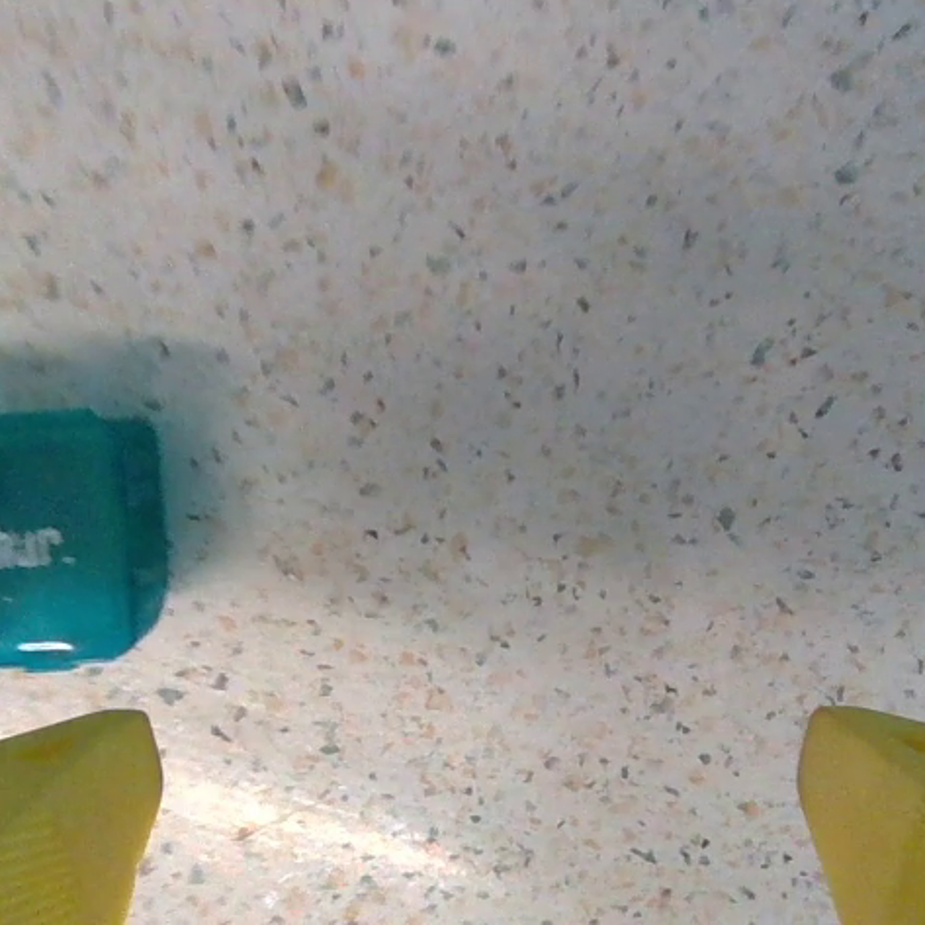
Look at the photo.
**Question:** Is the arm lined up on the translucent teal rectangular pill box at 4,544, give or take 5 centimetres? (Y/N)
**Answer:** N

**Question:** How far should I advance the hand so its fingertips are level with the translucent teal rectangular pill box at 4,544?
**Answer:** It's 0.033 metres.

